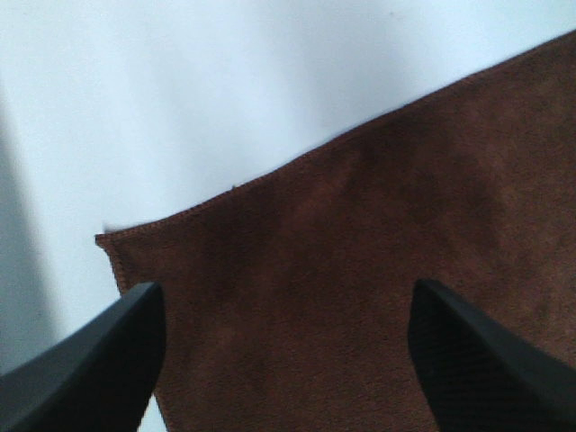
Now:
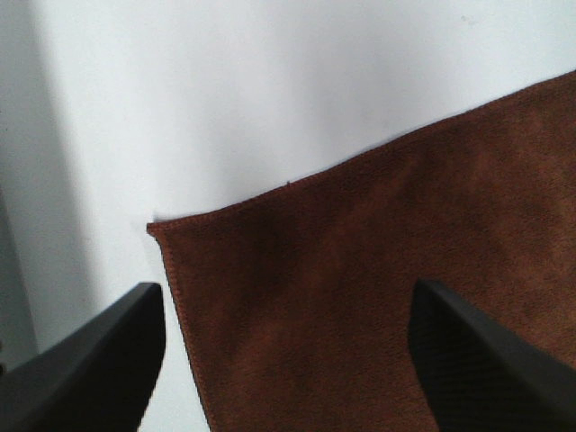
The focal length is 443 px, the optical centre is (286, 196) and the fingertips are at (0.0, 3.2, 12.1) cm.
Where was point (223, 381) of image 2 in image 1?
[180, 388]
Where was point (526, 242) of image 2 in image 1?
[471, 232]
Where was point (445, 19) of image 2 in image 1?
[374, 16]
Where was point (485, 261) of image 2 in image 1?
[432, 254]
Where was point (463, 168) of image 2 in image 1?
[401, 162]
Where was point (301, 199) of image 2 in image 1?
[245, 202]
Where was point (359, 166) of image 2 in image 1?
[300, 166]
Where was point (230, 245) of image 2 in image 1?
[179, 252]
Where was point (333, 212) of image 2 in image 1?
[278, 214]
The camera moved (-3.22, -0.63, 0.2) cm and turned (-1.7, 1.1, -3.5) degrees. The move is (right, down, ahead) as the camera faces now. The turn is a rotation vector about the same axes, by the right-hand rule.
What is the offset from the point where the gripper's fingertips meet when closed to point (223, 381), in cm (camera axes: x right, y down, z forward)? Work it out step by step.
In image 1: (180, 388)
Lens distortion: small
Corrected for the turn = (180, 388) rotated by (1.7, -1.1, 3.5) degrees = (161, 367)
Shift in x = 161 − 223 = -62 px
Pixels from centre = 161 − 286 = -125 px
Depth = (focal length × move right − pixels from centre × move ahead) / shift = (443 × (-3.22) − (-125) × 0.2) / (-62) = (-1426.46 − (-25)) / (-62) = -1401.46 / (-62) = 22.6 cm
Right of the camera = (x − centre x) × depth / focal length = (223 − 286) × 22.6 / 443 = -3.2 cm
Down from the camera = (y − centre y) × depth / focal length = (381 − 196) × 22.6 / 443 = 9.4 cm
From the fingertips = (right, down, depth) − fingertips = (-3.2, 9.4, 22.6) − (0.0, 3.2, 12.1) = (-3.2, 6.2, 10.5) cm
If I closed now, would that point be between the fingertips? no
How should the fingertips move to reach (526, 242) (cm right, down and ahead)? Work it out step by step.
In image 1: (471, 232)
Lens distortion: small
Corrected for the turn = (471, 232) rotated by (1.7, -1.1, 3.5) degrees = (459, 229)
Shift in x = 459 − 526 = -67 px
Pixels from centre = 459 − 286 = 173 px
Depth = (focal length × move right − pixels from centre × move ahead) / shift = (443 × (-3.22) − 173 × 0.2) / (-67) = (-1426.46 − 34.6) / (-67) = -1461.06 / (-67) = 21.8 cm
Right of the camera = (x − centre x) × depth / focal length = (526 − 286) × 21.8 / 443 = 11.8 cm
Down from the camera = (y − centre y) × depth / focal length = (242 − 196) × 21.8 / 443 = 2.3 cm
From the fingertips = (right, down, depth) − fingertips = (11.8, 2.3, 21.8) − (0.0, 3.2, 12.1) = (11.8, -0.9, 9.7) cm
If I closed now, would that point be between the fingertips? no
